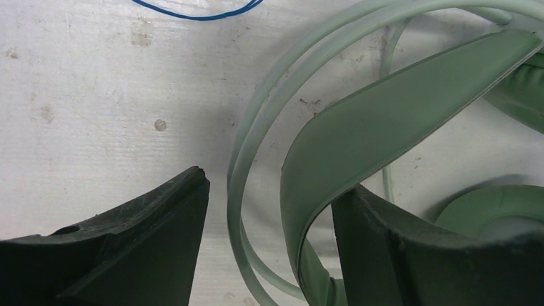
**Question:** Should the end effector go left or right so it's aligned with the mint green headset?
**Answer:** right

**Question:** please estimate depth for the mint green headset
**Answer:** approx. 12 cm

